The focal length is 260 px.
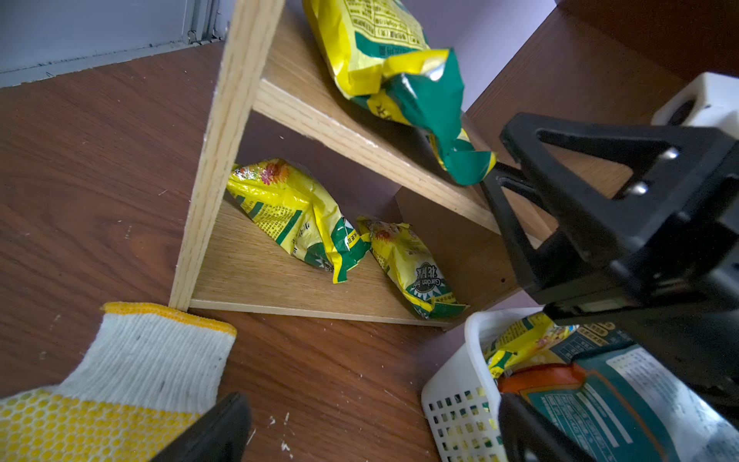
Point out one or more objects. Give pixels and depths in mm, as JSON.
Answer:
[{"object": "yellow-dotted glove", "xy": [120, 372], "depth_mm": 146}]

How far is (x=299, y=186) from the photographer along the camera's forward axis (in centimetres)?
21.3

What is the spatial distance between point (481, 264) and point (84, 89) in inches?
17.36

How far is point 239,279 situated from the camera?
0.21 metres

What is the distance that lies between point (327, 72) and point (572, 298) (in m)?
0.16

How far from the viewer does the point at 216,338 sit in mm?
183

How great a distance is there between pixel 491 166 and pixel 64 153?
31.5cm

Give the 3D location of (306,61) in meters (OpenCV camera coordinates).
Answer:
(-0.029, -0.080, 0.119)

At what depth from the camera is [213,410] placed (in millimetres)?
81

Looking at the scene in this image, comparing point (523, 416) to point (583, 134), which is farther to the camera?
point (583, 134)

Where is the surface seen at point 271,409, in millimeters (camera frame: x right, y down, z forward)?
(-71, 110, 188)

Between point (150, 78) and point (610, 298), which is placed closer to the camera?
point (610, 298)

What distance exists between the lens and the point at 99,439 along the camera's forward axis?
5.02 inches

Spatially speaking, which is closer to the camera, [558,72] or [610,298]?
[610,298]

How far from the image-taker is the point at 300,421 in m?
0.20

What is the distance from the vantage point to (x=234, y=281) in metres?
0.20

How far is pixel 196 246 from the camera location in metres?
0.14

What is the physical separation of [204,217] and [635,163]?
20.4 cm
